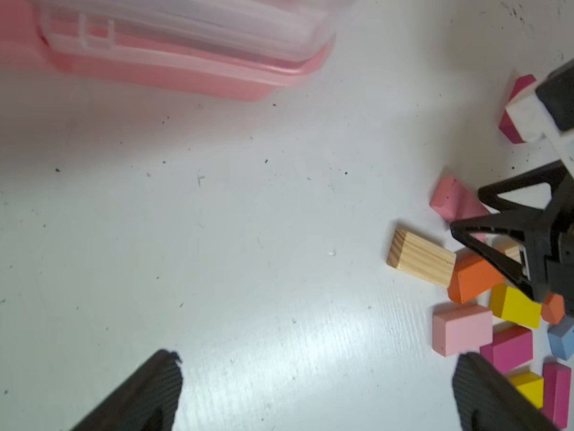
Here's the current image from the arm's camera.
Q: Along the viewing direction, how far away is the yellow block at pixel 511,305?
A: ~30.4 cm
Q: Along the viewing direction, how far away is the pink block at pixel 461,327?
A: ~27.4 cm
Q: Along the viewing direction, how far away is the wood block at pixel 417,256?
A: ~25.5 cm
